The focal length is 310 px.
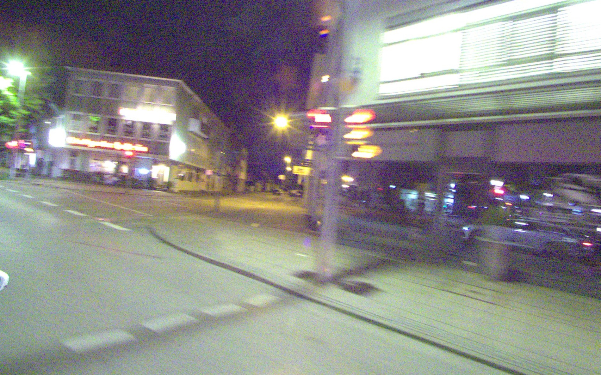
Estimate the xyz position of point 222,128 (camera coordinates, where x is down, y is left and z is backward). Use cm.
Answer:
(-881, 1204, -4870)

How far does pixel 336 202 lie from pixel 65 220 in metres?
8.29

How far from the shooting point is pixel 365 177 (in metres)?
16.2

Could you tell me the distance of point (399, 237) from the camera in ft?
28.5

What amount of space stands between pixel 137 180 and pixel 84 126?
639cm

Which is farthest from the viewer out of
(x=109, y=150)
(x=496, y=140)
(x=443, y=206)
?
(x=109, y=150)

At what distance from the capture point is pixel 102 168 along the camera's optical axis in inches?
1238

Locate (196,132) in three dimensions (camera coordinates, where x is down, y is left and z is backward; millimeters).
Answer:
(-5882, 11554, -34859)

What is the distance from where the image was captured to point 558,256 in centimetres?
650

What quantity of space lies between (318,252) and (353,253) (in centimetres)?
98

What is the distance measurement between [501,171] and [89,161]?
114 feet

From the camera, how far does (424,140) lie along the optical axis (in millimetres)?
8206

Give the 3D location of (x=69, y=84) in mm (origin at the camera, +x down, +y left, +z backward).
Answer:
(-9149, 21290, -29120)

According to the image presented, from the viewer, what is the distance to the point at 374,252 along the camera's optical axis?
8.61 meters

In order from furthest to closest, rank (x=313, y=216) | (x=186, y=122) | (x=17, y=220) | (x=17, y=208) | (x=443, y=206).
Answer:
(x=186, y=122)
(x=313, y=216)
(x=17, y=208)
(x=17, y=220)
(x=443, y=206)

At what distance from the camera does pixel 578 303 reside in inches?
218

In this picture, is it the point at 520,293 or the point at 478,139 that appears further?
the point at 478,139

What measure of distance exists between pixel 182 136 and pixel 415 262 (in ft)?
94.5

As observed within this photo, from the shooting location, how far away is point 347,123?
5291 mm

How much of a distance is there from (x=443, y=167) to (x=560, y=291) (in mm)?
3405

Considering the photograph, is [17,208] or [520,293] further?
[17,208]

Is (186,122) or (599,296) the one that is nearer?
(599,296)

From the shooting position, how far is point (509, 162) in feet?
22.9
